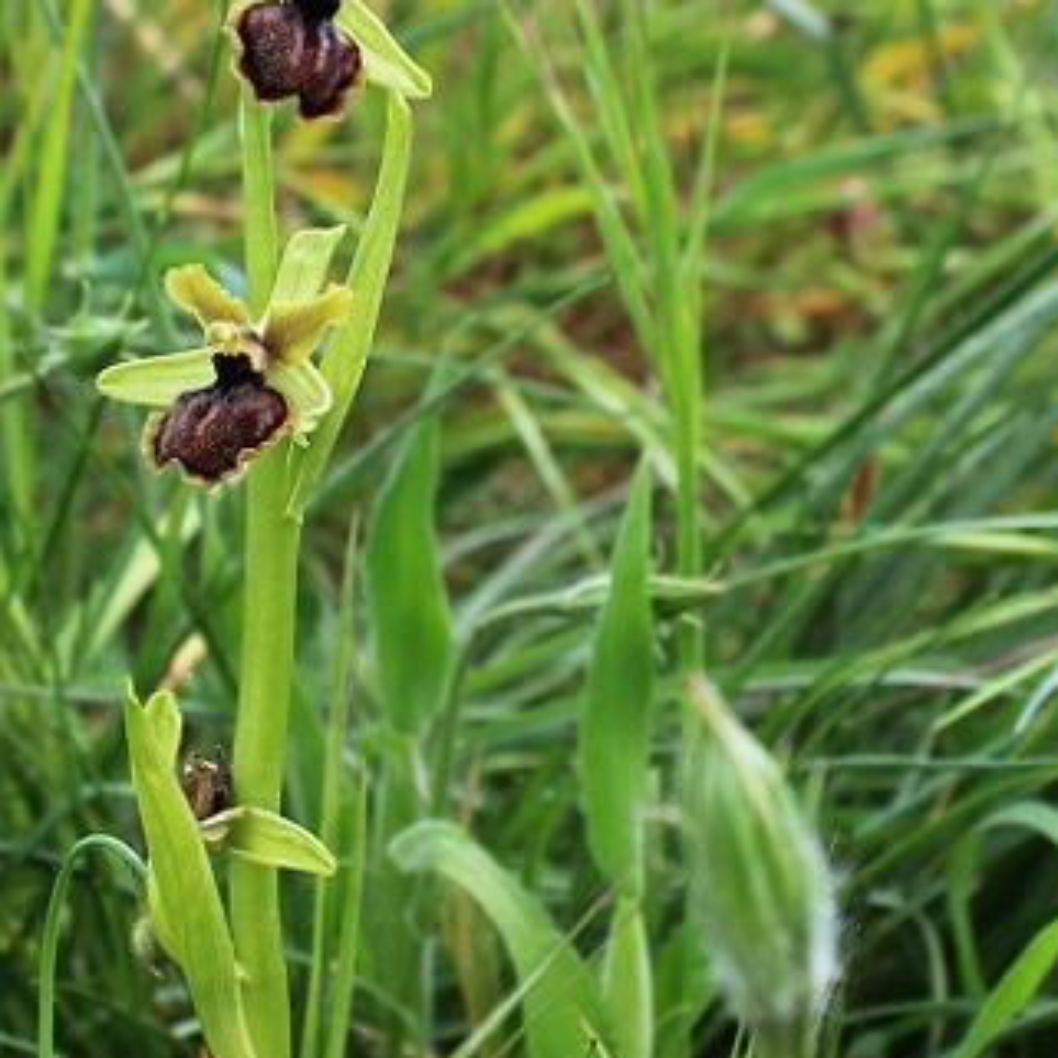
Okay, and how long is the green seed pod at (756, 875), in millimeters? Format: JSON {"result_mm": 24}
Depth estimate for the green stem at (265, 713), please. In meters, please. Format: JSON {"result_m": 0.368}
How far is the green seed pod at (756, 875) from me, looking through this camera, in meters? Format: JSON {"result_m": 0.289}
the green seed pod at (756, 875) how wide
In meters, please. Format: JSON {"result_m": 0.010}
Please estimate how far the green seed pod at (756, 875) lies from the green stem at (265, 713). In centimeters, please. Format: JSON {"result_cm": 8.6}
